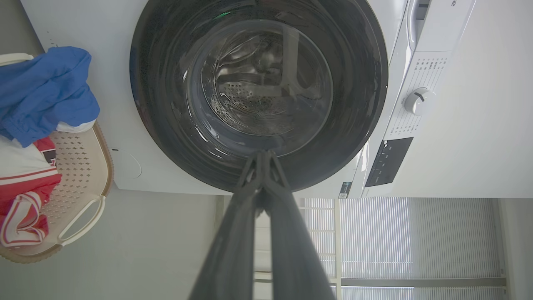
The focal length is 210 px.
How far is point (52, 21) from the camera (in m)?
0.372
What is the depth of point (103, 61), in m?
0.412
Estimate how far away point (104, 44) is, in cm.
39.4
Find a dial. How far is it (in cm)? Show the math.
Position in the image: (418, 101)
Edge pixels: (413, 113), (426, 88)
Size in the image = sqrt((426 - 413)^2 + (113 - 88)^2) = 28 px
Physical size ≈ 5.8 cm
Distance = focal length * physical size / size in the image = 210 * 5.8 / 28 = 43.5 cm
